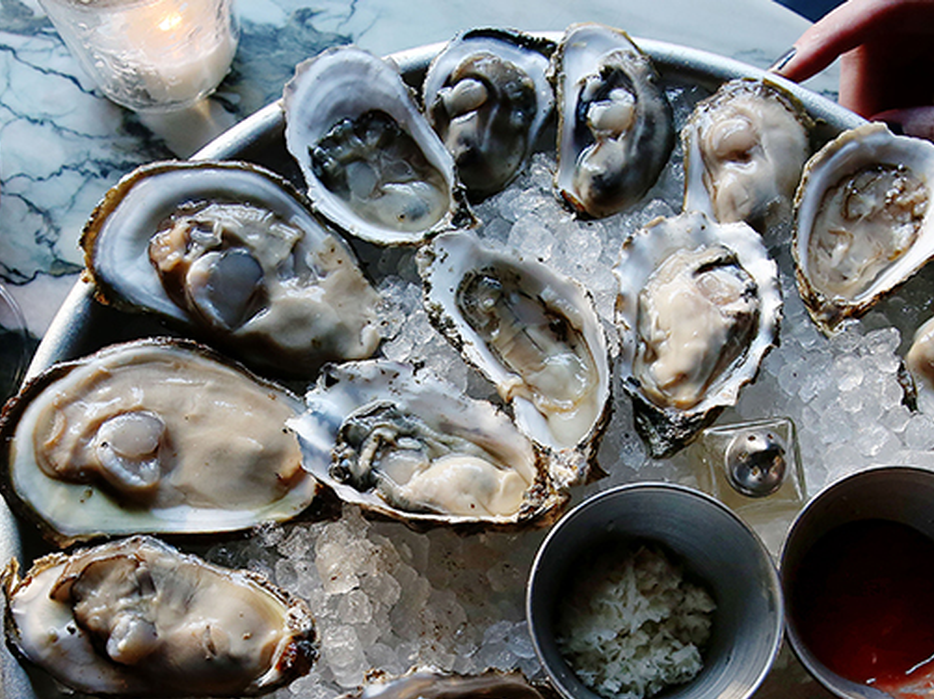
Input: Depth of the oyster shell located at (x=151, y=447) from the viewer, in centimeters?
Output: 38.7 centimetres.
Input: What's the camera depth reading for point (x=713, y=140), in centimeters?
Output: 41.3 centimetres.
Input: In the actual world, the oyster shell located at (x=151, y=447) is how far from the small metal bowl located at (x=702, y=560), in centimeters?
Output: 16.4 centimetres.
